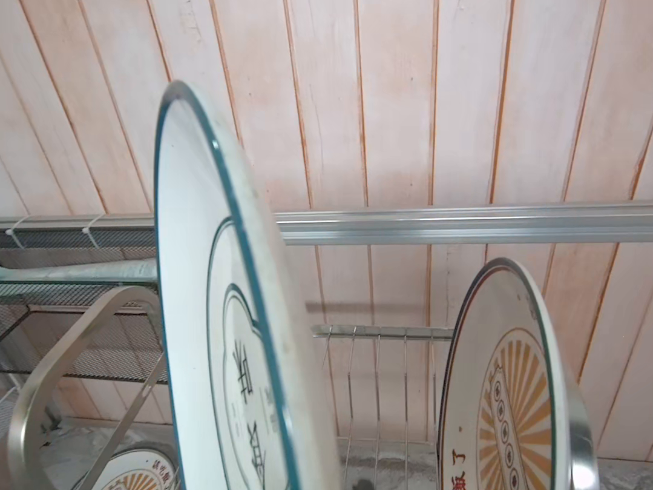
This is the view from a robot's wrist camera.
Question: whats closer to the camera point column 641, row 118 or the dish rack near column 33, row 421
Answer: dish rack near column 33, row 421

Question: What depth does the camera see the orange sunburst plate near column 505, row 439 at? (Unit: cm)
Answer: 23.4

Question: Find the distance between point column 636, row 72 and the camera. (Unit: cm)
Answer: 38.1

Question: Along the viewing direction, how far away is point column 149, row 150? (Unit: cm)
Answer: 50.6

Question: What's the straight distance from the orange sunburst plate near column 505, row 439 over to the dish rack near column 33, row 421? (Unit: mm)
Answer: 295

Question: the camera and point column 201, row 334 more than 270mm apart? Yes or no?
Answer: No.

